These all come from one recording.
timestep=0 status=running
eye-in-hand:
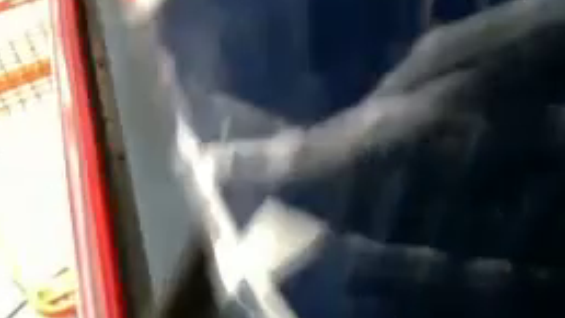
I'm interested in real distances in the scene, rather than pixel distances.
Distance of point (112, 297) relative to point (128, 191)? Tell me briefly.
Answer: The distance is about 1.5 in.
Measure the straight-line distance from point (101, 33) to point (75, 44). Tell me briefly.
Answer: About 0.5 in.
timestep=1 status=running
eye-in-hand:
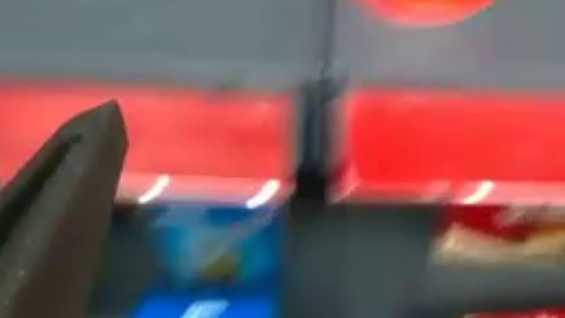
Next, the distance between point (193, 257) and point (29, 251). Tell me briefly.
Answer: 17.6 in
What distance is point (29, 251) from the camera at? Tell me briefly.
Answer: 3.6 in.
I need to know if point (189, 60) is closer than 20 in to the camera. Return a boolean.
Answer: true
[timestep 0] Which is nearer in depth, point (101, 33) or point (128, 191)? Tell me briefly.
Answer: Closer: point (128, 191)
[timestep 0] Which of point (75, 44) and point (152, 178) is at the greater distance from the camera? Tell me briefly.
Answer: Looks like point (75, 44).
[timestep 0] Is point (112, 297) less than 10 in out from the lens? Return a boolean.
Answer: true
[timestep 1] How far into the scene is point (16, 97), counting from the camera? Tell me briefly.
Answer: 10.4 in from the camera.
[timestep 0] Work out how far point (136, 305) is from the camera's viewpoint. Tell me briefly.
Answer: Its depth is about 8.4 in.
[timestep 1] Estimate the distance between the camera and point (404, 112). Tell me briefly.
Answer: Close to 9.7 in.
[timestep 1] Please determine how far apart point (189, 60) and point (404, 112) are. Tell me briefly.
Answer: Somewhere around 3.1 in.
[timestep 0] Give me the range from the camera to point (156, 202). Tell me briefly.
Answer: Depth: 9.2 in.
